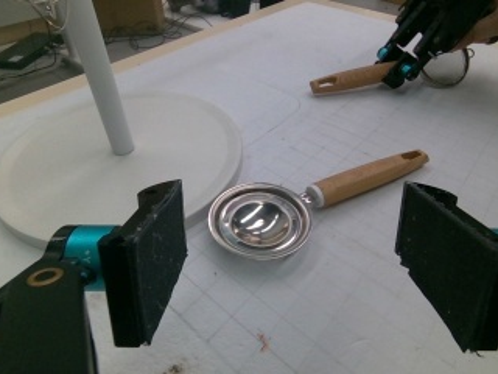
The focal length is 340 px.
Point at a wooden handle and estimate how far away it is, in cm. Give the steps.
Location: (366, 75)
Edges: (312, 88), (388, 71)
Size in pixels = √((388 - 312)² + (88 - 71)²) = 78 px
Physical size ≈ 9.3 cm
Depth = focal length × physical size / size in pixels = 340 × 9.3 / 78 = 40.5 cm
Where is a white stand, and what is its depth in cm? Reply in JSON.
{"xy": [64, 183], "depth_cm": 26.9}
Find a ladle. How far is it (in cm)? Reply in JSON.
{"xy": [259, 214], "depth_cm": 24.5}
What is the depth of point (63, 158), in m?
0.291
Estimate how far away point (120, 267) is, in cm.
7.0
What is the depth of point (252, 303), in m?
0.209
